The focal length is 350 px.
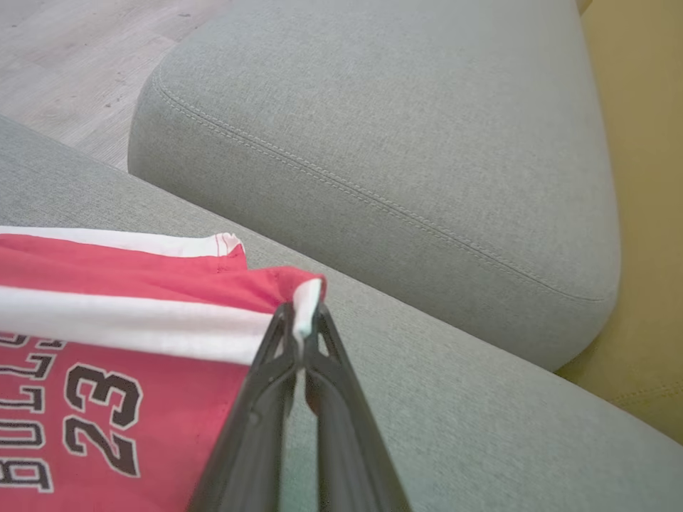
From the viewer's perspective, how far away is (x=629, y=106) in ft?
1.949

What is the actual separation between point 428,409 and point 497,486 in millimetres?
50

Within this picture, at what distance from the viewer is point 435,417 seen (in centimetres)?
19.4

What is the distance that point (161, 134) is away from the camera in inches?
13.78

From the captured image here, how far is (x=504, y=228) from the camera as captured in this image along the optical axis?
1.176 ft

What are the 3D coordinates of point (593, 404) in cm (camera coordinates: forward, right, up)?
(25.5, 17.5, -10.4)

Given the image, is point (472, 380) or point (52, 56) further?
point (52, 56)

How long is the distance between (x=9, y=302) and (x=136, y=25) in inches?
45.27

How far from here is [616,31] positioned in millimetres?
776

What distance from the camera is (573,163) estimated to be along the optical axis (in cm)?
44.4

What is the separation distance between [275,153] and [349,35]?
0.192 meters

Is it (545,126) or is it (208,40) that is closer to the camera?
(208,40)

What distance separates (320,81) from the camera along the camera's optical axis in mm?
369

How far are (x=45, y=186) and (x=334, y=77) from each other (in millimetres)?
285

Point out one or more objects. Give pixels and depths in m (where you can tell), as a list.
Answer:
- yellow backrest (681, 214): 0.404 m
- shorts (18, 334)

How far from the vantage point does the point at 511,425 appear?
0.210 m

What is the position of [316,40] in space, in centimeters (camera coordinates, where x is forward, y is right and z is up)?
(40.4, -2.9, 23.8)

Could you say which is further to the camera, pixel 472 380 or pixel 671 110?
pixel 671 110
